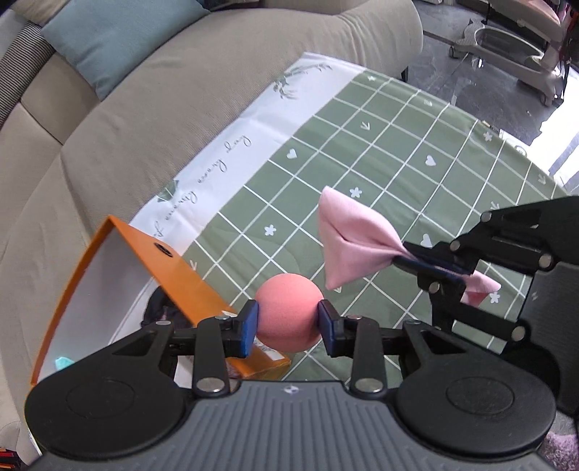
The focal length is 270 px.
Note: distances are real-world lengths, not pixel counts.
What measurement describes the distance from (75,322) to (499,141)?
1.915 feet

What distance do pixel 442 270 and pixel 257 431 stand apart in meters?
0.149

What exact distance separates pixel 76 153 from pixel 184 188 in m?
0.454

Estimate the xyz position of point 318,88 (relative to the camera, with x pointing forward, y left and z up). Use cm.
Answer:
(35.8, -4.3, 23.2)

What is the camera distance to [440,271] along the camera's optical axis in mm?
150

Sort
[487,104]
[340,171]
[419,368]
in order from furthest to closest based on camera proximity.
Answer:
[487,104] → [340,171] → [419,368]

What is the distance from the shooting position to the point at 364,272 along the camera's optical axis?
19.9 centimetres

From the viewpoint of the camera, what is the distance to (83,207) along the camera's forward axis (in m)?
0.430

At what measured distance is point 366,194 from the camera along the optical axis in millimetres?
285

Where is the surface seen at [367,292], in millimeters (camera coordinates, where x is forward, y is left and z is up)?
(251, -74, -48)

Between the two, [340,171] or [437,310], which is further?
[340,171]

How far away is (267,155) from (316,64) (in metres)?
0.208

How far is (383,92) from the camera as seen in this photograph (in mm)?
328

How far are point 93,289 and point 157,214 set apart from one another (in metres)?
0.152

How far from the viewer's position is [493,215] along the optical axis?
0.424ft

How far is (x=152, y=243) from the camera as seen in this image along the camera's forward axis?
260 millimetres

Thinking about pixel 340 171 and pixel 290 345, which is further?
pixel 340 171

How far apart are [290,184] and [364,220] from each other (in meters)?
0.140

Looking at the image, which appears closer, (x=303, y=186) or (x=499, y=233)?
(x=499, y=233)

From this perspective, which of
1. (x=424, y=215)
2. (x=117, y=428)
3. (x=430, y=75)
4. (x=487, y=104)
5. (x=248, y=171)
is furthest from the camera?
(x=430, y=75)

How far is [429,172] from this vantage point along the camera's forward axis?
27.3 centimetres

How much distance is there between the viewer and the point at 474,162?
262 mm

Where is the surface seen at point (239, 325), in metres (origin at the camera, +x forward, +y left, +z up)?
(0.104, 0.021, -0.034)
